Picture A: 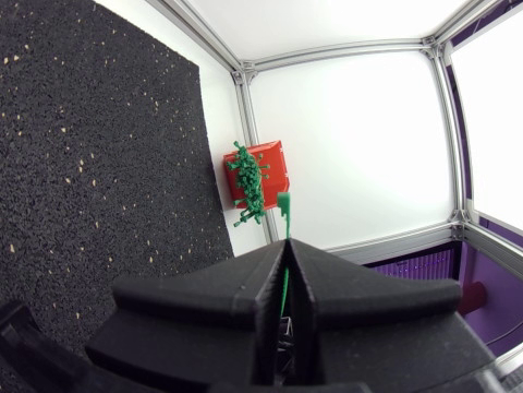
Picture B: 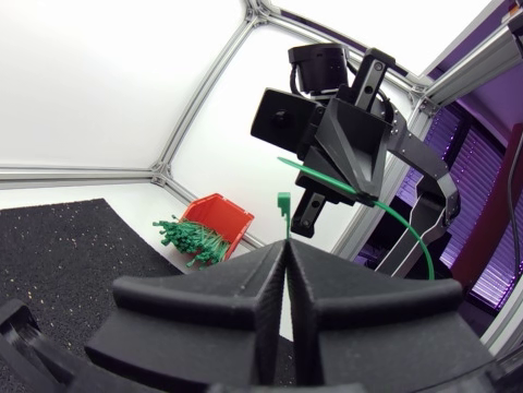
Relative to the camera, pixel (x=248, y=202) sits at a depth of 34in.
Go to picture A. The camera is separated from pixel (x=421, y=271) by 96in.
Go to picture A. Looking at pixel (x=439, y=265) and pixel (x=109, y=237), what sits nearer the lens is pixel (x=109, y=237).
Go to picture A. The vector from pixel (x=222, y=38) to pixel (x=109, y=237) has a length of 24in.
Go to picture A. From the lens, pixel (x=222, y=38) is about 23in away.
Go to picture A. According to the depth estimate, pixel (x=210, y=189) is 18in from the camera.
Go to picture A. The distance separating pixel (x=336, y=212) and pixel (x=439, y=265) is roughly 101in.
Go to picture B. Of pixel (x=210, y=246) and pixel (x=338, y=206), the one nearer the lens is pixel (x=210, y=246).
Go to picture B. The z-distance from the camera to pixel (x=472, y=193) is 80in.
